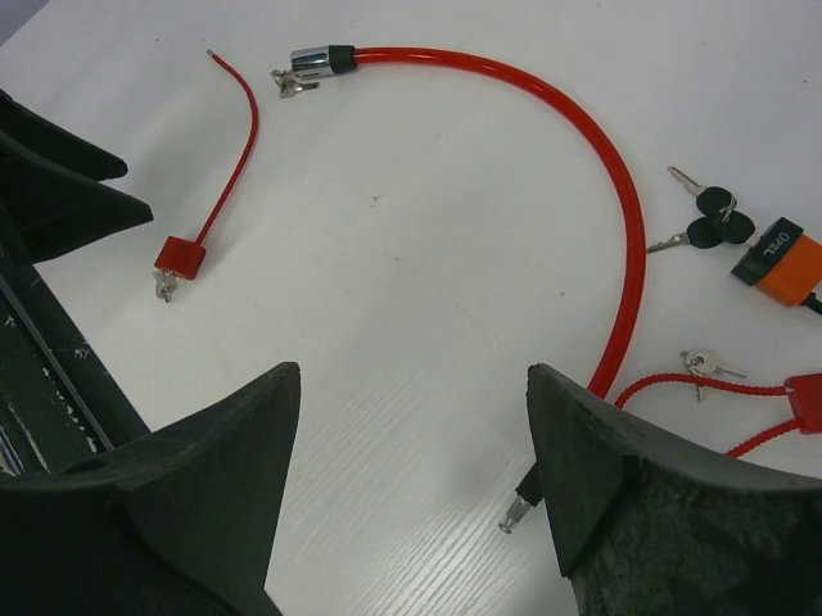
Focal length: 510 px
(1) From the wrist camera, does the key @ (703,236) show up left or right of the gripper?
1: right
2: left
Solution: 1
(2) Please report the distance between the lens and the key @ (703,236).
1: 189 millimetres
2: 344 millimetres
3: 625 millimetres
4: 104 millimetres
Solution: 2
